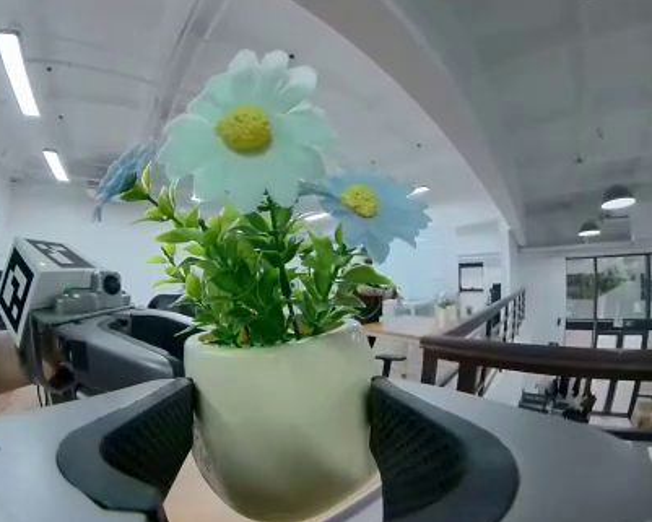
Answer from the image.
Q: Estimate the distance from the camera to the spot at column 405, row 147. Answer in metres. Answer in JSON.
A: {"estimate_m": 4.37}
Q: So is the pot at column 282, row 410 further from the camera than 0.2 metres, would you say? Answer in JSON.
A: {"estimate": false}
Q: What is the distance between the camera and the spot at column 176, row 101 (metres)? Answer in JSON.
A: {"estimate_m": 2.42}
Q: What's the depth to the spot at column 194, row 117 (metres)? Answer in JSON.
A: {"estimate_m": 0.07}
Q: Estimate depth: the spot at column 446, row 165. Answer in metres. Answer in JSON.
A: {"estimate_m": 4.86}
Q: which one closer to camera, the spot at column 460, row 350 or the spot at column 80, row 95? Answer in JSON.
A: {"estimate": "spot at column 460, row 350"}
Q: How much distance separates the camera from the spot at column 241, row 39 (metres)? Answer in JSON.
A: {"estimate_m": 1.93}
